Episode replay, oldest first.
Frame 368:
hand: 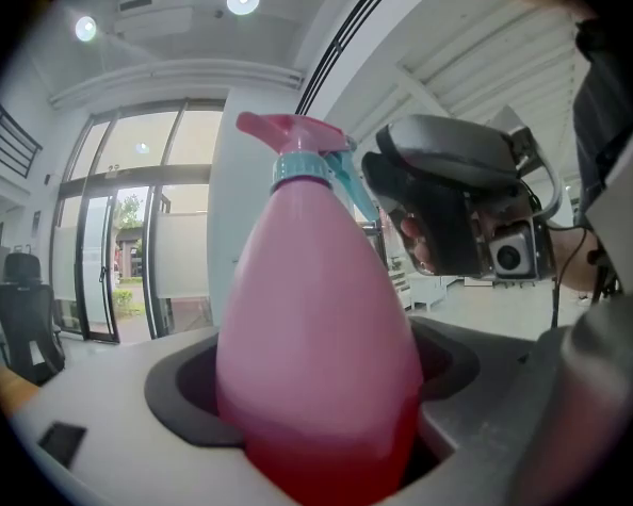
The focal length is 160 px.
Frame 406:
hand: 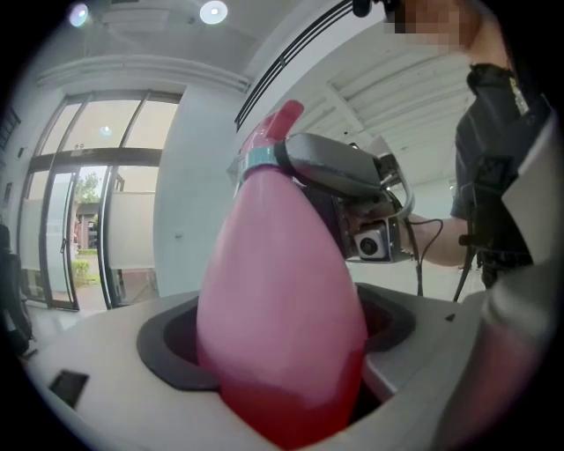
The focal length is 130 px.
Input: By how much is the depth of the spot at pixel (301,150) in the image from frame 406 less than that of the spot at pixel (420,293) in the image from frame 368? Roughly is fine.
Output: 242 cm.
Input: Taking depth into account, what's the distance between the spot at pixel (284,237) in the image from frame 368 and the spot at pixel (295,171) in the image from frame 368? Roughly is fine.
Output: 4 cm.
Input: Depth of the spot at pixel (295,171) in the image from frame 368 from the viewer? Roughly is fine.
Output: 7 cm.
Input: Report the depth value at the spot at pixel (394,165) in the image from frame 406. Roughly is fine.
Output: 9 cm.
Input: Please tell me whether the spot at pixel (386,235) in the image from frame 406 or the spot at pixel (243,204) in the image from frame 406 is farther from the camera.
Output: The spot at pixel (386,235) in the image from frame 406.
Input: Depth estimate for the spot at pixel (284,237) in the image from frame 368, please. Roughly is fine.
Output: 6 cm.
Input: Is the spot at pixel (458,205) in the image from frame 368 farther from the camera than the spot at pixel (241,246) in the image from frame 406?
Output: Yep.
